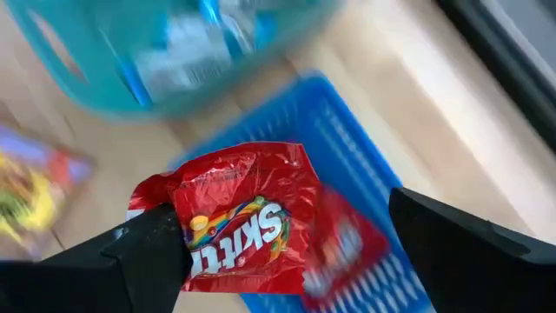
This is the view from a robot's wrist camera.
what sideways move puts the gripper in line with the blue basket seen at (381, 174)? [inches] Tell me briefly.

2.1 inches right or so.

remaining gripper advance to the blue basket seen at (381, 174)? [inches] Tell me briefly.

Something like 2.4 inches.

